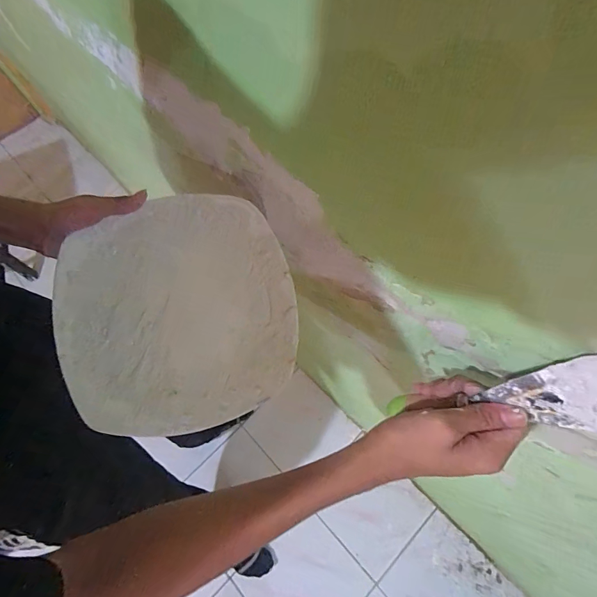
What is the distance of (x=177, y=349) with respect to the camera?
1.238 feet

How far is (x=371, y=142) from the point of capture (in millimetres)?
232

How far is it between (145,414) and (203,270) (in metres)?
0.156

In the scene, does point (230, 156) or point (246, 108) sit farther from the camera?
point (230, 156)

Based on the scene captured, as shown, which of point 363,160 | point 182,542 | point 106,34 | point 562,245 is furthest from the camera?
point 106,34

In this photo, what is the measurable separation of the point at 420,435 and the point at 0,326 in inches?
21.40

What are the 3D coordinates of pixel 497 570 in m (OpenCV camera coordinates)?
(0.564, 0.770, 1.015)

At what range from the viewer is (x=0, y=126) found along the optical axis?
5.870ft

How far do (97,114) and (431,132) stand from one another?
2058 mm

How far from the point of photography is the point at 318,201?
0.330 m

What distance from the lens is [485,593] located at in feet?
3.261

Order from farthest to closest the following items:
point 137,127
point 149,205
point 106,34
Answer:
point 137,127, point 106,34, point 149,205

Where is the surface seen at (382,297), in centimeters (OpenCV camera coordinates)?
(8.6, -0.1, 36.9)

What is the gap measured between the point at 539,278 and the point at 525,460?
268 mm

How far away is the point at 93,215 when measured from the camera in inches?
14.52

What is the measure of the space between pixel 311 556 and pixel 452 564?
0.406m

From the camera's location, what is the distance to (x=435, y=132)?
0.191 m

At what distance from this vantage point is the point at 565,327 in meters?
0.212

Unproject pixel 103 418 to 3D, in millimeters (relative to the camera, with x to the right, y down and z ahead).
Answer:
(-183, 112, 337)

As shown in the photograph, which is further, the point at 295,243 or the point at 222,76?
the point at 295,243

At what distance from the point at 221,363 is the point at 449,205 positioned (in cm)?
26.2

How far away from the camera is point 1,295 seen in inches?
19.16
